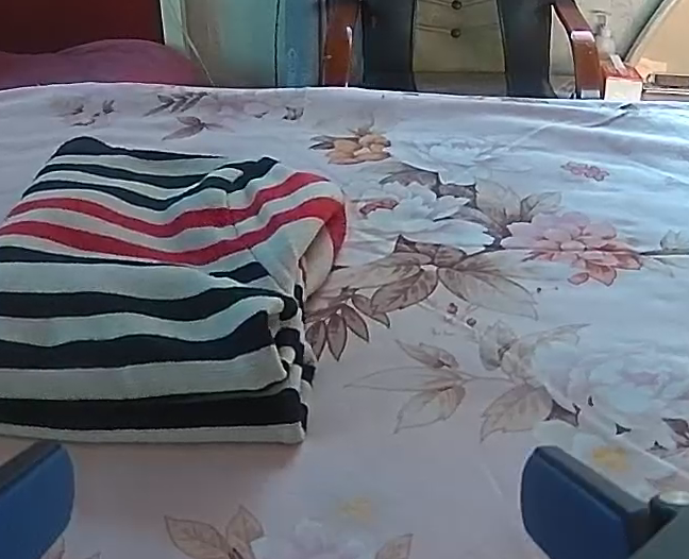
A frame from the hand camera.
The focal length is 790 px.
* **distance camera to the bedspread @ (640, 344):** 17.5 in.
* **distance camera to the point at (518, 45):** 68.9 in.
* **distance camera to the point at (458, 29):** 68.8 in.
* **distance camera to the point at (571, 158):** 25.9 in.
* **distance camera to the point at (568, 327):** 18.2 in.
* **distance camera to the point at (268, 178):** 21.2 in.
